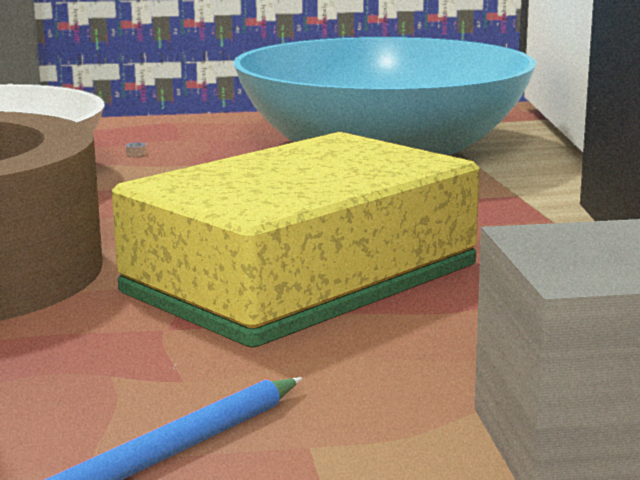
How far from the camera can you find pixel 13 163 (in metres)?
0.381

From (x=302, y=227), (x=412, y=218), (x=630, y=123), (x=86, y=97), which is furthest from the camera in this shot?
(x=86, y=97)

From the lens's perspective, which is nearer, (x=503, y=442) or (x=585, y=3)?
(x=503, y=442)

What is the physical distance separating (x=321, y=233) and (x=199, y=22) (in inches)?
124.26

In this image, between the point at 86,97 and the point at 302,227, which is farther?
the point at 86,97

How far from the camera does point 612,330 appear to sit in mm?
257

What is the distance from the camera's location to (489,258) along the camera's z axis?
294 mm

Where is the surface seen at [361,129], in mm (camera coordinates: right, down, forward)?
(19, -49, 523)

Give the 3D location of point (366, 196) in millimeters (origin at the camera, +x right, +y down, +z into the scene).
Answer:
(15, -14, 378)

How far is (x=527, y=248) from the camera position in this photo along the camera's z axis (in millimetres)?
284

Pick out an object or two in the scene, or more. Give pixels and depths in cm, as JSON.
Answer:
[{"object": "sponge", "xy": [293, 233], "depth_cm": 35.7}]

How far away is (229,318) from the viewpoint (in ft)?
1.185

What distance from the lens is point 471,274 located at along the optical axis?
41.8 centimetres

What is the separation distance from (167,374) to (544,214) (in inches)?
8.10

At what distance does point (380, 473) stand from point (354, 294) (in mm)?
107

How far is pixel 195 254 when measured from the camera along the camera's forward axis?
0.365 metres

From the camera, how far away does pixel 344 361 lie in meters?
0.347

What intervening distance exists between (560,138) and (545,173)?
0.238 feet
